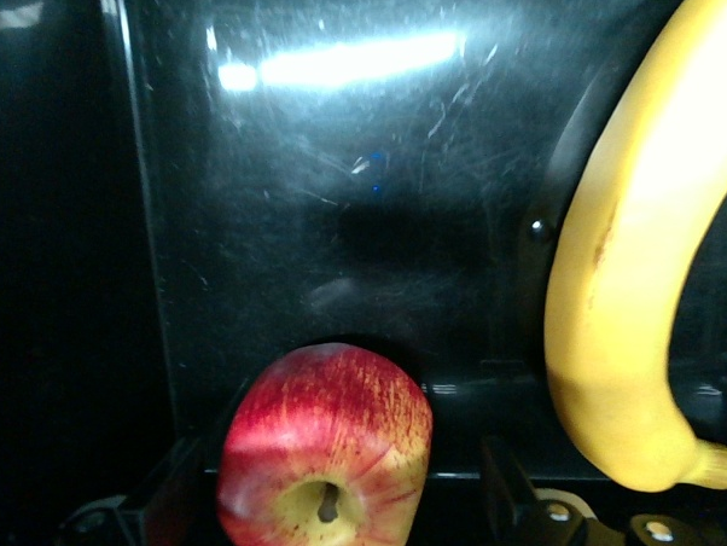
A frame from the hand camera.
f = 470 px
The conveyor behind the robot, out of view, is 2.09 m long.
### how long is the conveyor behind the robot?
The conveyor is 2.09 m long.

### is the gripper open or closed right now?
open

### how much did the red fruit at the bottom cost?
Can't tell its price from a photo.

### Say the depth of the spot at (146, 338).
Approximately 183 mm

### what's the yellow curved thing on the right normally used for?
eating, as a fruit

